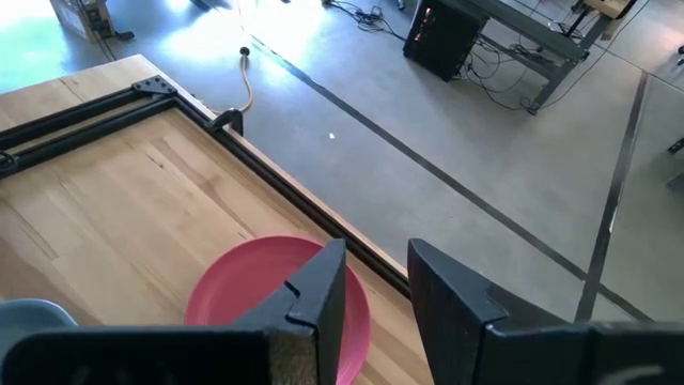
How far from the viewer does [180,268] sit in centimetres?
51.0

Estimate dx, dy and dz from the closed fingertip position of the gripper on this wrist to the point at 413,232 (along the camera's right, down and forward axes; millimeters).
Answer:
(316, 181, 1646)

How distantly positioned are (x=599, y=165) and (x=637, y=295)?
1.084 meters

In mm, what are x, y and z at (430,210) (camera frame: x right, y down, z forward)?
(443, 93, 1883)

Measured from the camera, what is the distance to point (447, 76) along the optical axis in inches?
110.76

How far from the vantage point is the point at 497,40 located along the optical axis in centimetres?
323.5

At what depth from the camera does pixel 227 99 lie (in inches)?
80.26

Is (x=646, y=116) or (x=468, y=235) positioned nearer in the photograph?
(x=468, y=235)

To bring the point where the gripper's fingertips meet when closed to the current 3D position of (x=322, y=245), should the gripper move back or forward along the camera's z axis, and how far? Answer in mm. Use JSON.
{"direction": "forward", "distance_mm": 446}

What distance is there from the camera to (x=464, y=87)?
9.213ft

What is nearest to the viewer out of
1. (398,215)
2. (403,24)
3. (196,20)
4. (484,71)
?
(398,215)

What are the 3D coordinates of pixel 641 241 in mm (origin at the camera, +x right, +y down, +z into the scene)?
(1845, 303, 2156)

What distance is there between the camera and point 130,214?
54.2 centimetres

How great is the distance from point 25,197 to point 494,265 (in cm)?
177.7

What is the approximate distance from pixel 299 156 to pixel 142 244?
1.404 meters

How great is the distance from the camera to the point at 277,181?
2.112ft

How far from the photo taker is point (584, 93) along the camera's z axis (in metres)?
3.234

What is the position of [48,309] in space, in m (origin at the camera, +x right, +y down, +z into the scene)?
(-0.369, 0.143, 0.422)

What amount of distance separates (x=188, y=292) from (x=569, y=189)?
2486 millimetres

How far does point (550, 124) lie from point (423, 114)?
1.140 m

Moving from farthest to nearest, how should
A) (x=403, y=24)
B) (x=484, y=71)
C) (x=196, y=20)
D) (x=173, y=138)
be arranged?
1. (x=403, y=24)
2. (x=484, y=71)
3. (x=196, y=20)
4. (x=173, y=138)

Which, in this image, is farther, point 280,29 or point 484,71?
point 484,71

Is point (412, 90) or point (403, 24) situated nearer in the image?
point (412, 90)

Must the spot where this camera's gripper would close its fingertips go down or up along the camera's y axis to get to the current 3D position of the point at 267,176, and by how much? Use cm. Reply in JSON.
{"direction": "up", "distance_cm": 4.8}

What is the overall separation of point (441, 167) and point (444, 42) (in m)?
1.165

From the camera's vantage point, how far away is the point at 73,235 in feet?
1.636

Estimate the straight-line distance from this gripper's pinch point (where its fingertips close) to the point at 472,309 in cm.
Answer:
4.7
